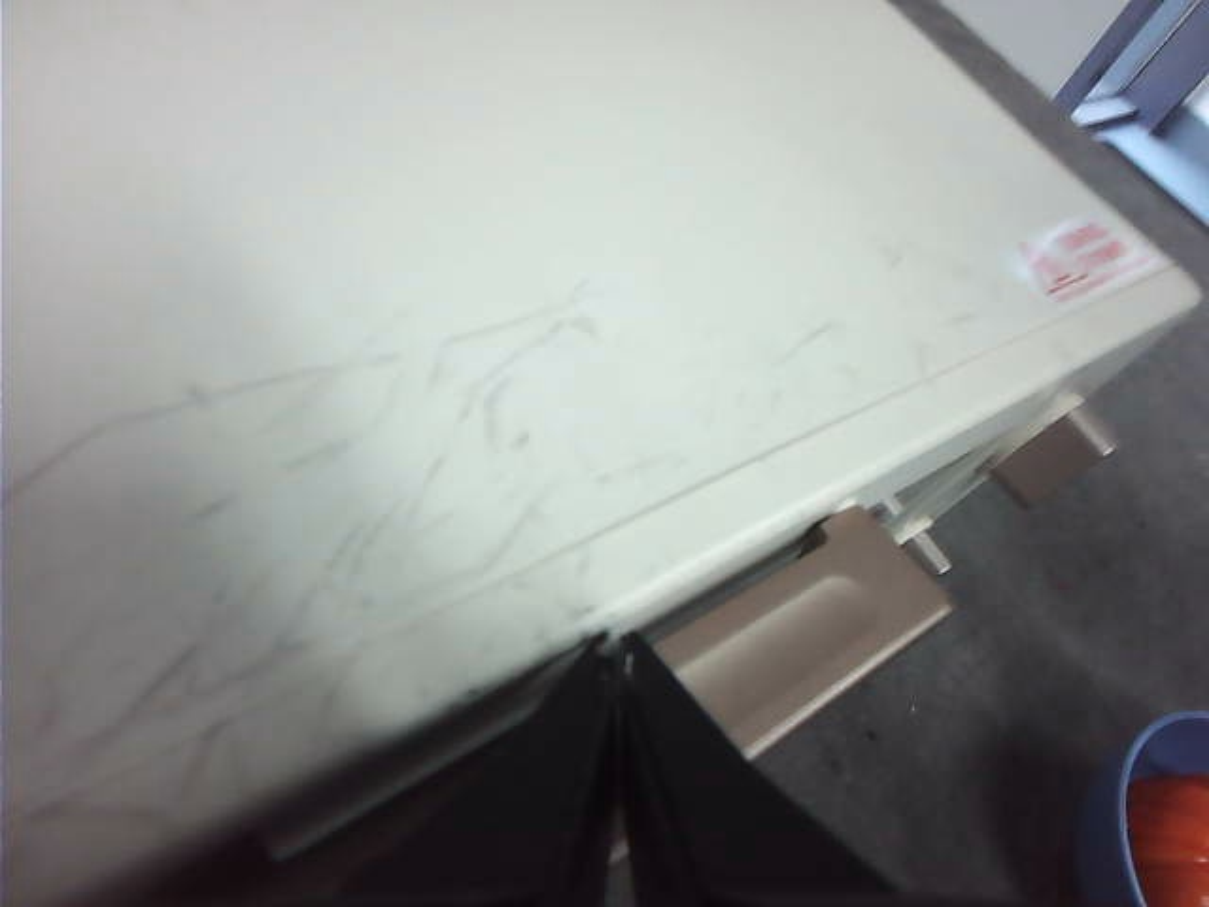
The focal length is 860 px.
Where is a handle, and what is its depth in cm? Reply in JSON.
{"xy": [813, 633], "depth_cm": 15.0}
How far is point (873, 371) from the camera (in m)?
0.174
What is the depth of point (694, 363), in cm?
16.3
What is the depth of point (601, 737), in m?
0.097
